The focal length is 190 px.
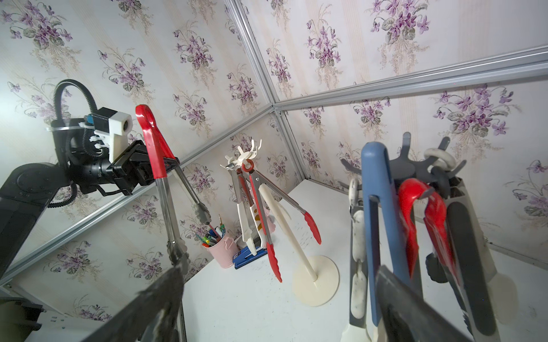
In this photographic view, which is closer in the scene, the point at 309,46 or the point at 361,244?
the point at 361,244

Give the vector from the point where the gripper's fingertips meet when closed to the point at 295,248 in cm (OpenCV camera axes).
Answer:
(4.8, 13.4, 38.8)

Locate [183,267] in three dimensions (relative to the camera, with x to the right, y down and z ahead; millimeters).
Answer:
(-165, 163, 343)

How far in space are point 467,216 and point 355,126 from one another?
1.738ft

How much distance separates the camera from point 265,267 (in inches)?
26.18

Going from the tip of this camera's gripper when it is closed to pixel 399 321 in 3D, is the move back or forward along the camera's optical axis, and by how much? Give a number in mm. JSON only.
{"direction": "back", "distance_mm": 21}

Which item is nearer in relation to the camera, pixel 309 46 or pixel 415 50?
pixel 415 50

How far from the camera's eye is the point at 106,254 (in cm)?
67.1

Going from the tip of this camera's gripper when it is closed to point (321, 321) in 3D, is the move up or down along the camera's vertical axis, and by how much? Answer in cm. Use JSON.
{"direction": "down", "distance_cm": 29.3}

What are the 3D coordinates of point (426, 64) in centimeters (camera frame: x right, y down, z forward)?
(32.5, -21.2, 41.6)

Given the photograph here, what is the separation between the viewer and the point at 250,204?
0.389m

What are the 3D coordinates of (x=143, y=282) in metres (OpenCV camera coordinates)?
(-0.516, 0.410, 0.745)

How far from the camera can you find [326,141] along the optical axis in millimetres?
777

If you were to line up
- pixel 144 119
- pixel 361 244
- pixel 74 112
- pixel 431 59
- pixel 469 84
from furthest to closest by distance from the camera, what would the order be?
pixel 74 112 > pixel 431 59 > pixel 469 84 > pixel 144 119 > pixel 361 244

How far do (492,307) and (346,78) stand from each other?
550mm

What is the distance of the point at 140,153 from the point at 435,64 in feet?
2.054

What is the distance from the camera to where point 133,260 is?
0.716 metres

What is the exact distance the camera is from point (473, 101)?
0.387 metres

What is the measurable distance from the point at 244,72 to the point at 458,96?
0.687 m

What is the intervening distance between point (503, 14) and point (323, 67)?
37.3 centimetres

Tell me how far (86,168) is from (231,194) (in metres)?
0.549

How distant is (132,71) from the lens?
0.616 m

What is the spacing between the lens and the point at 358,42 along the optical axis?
1.634ft

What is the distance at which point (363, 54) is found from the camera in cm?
50.4

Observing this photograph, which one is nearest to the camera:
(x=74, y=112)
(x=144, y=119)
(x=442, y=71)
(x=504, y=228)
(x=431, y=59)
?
(x=144, y=119)

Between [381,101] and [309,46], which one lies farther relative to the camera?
[309,46]

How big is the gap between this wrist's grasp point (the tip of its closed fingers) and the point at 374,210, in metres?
0.100
